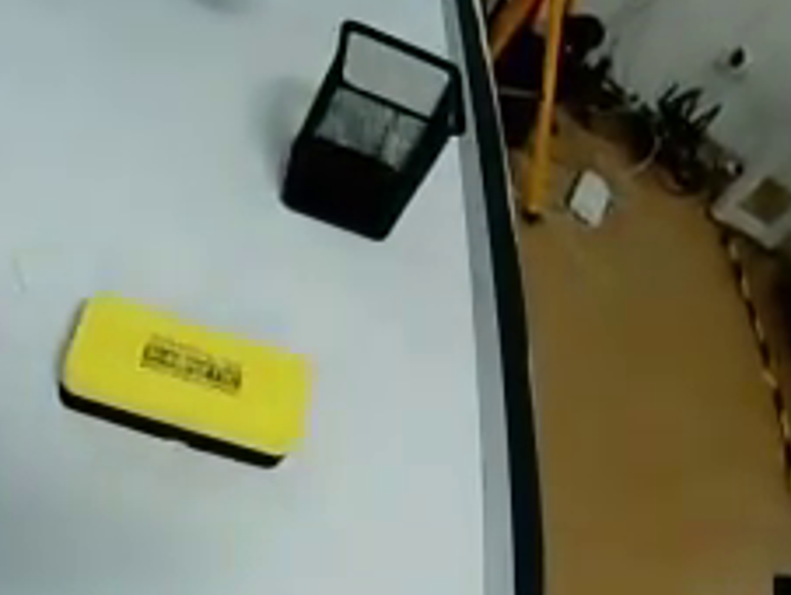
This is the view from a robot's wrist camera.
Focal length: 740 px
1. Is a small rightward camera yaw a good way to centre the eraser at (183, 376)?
no
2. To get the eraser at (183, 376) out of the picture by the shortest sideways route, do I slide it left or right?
left
